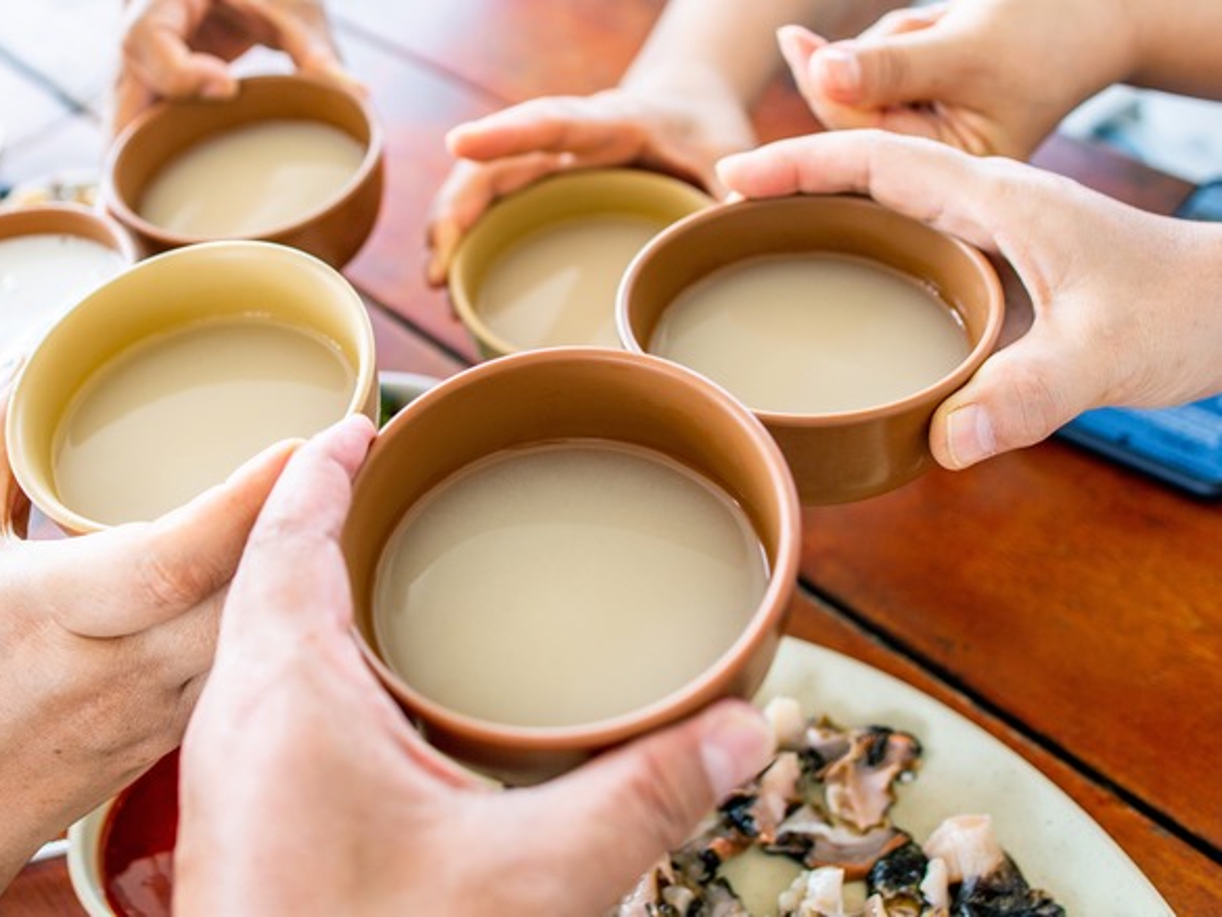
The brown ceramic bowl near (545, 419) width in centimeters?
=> 11.0 cm
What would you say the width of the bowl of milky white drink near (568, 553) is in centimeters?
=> 11.2 cm
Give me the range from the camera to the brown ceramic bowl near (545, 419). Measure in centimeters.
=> 40.4 cm
